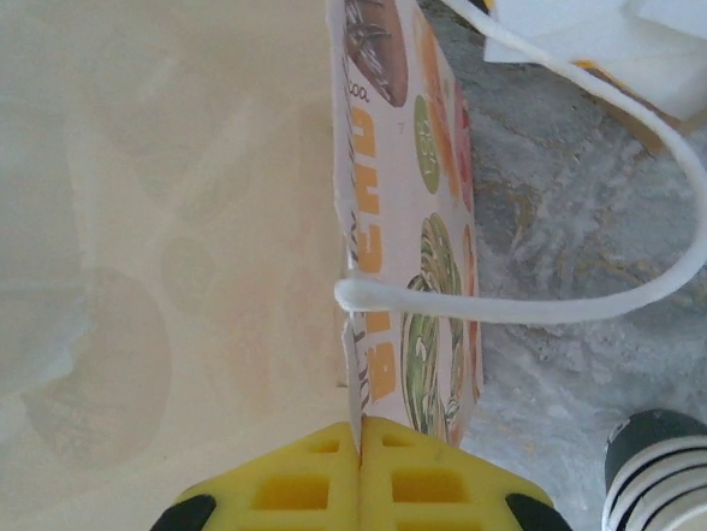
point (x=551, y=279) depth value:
318 millimeters
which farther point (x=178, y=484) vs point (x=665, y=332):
Point (x=665, y=332)
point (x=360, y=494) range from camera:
64 millimeters
